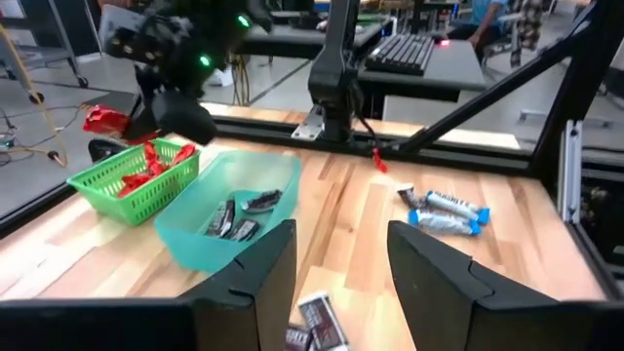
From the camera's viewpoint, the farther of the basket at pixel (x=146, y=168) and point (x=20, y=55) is point (x=20, y=55).
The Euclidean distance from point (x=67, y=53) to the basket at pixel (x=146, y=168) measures 4.2 metres.
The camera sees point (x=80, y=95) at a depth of 3.5 metres.
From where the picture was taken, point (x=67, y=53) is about 3.5 metres away.
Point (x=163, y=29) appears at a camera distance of 0.3 metres.
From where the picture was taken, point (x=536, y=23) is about 3.3 metres away.
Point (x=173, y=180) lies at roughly 0.5 metres from the camera.
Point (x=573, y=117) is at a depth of 0.5 metres.
